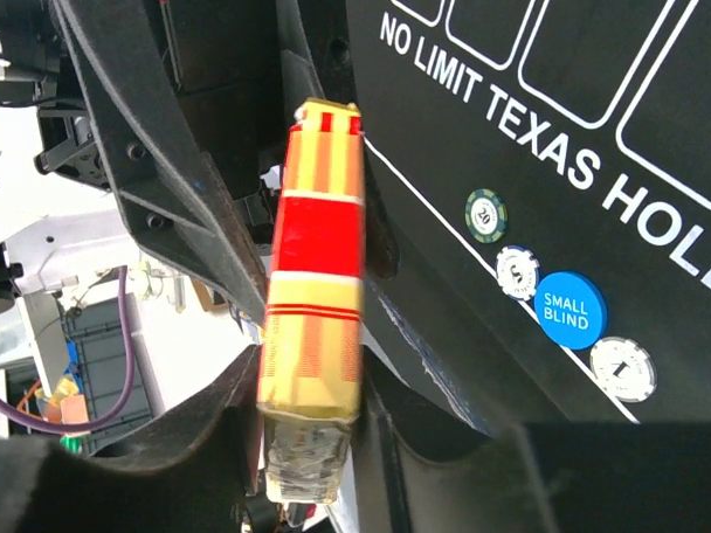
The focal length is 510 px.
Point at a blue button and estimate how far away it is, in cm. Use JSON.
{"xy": [572, 312], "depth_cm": 31.7}
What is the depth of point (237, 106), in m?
0.192
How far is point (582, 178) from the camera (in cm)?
29.4
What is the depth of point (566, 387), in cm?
34.1
